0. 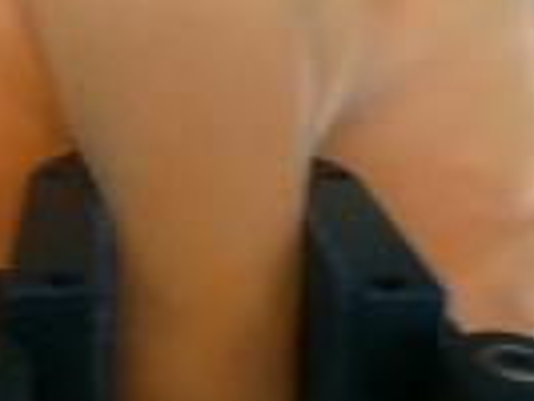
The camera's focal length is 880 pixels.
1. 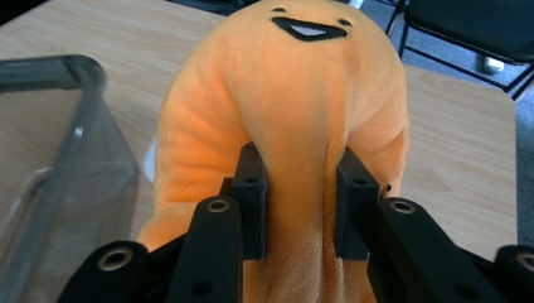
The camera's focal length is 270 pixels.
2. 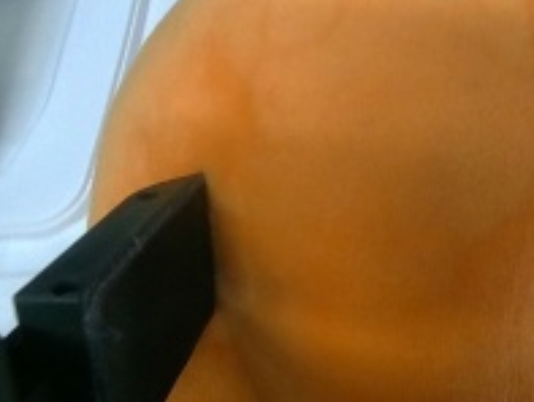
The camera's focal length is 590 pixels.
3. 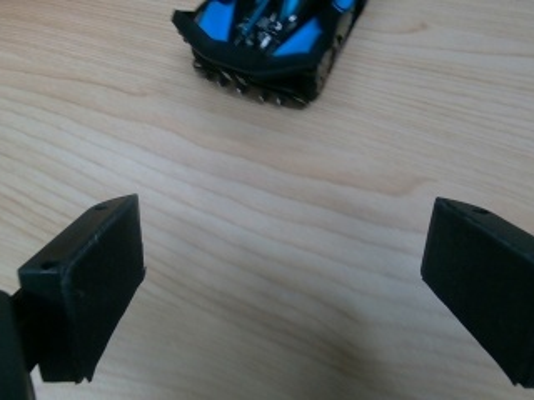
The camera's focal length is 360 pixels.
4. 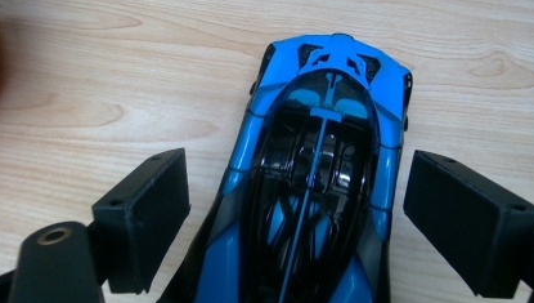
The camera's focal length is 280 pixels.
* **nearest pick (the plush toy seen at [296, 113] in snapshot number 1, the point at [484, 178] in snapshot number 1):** plush toy seen at [296, 113] in snapshot number 1
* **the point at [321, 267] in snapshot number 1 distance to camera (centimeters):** 9.4
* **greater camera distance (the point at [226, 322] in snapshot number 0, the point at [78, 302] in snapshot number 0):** point at [226, 322] in snapshot number 0
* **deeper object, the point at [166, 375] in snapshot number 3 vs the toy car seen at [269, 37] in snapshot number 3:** toy car seen at [269, 37] in snapshot number 3
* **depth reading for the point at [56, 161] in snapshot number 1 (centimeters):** 16.6
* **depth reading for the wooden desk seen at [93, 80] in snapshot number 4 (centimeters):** 15.6
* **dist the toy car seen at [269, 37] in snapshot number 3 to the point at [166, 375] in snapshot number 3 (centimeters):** 13.6
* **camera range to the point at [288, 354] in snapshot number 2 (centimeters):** 9.6
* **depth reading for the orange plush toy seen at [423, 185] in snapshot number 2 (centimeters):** 9.0
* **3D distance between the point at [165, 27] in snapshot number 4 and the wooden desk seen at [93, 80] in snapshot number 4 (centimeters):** 5.2
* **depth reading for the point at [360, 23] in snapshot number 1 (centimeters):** 11.0
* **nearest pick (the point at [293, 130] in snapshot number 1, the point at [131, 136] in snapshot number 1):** point at [293, 130] in snapshot number 1
